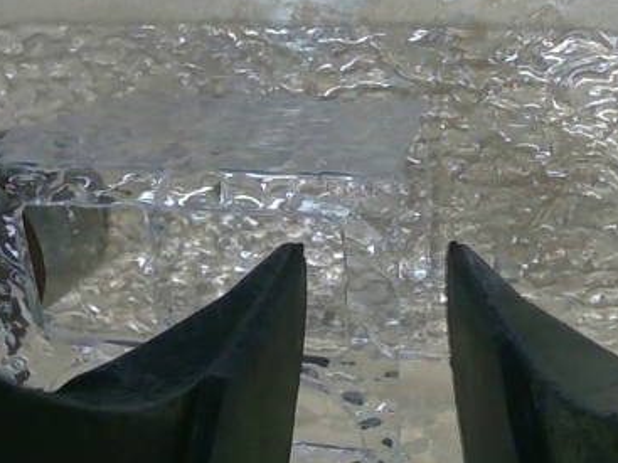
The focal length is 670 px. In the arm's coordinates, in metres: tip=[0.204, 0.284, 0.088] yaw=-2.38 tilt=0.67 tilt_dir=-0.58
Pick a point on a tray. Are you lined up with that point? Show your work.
Tray: at (586, 172)
Going straight down, the gripper lands at: (374, 259)
Gap right in the picture ≈ 0.054 m
Gap up in the picture ≈ 0.005 m
Picture right, in the arm's axes = (cos(yaw), sin(yaw)) = (cos(-2.38), sin(-2.38)) = (-0.724, -0.690)
Picture up, in the arm's axes = (-sin(yaw), cos(yaw)) = (0.690, -0.724)
Move = gap right * picture right + gap up * picture up = 0.054 * (-0.724, -0.690) + 0.005 * (0.690, -0.724) = (-0.036, -0.041) m
Goal = tip + move = (0.204, 0.284) + (-0.036, -0.041) = (0.168, 0.243) m
Length of the move = sqrt((-0.036)^2 + (-0.041)^2) = 0.055 m
Lined up (within 0.02 m)? 0.055 >= 0.02, so no
